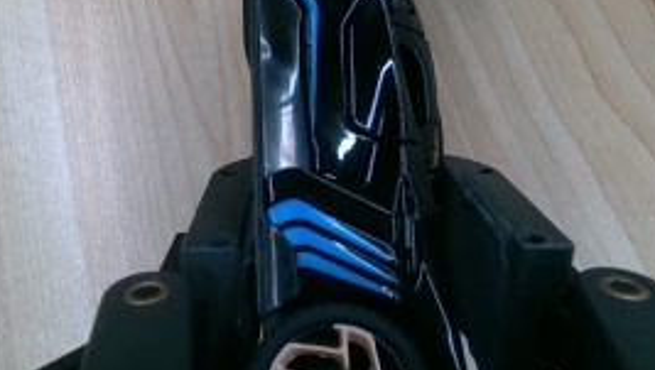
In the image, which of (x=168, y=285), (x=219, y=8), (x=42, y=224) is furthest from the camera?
(x=219, y=8)

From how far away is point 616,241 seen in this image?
143mm

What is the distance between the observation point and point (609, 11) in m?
0.17

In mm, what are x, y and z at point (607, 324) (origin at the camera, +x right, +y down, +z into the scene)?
(32, 16, 63)

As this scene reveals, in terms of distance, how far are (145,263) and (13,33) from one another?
7.5cm

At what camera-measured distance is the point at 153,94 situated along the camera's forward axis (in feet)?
0.46

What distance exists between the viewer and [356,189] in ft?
0.25

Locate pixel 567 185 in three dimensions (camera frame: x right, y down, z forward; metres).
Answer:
(0.065, 0.000, 0.146)

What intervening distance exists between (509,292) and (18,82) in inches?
5.13

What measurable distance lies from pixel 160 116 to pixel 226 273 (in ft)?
0.26

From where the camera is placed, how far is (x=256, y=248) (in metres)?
0.07

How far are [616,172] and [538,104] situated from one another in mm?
28

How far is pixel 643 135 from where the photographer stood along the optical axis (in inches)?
6.02

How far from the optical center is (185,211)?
13.2 centimetres

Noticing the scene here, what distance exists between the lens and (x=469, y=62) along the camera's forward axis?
15.4 centimetres

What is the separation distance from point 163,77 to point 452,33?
0.275 ft

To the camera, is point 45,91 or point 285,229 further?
point 45,91

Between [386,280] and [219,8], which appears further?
[219,8]

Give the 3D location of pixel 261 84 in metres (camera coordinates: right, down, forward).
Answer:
(-0.010, -0.015, 0.078)

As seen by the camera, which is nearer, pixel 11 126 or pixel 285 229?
pixel 285 229

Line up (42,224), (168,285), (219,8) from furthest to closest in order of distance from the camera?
(219,8)
(42,224)
(168,285)

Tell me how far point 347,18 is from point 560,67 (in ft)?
0.34

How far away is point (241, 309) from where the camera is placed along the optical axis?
2.91 inches
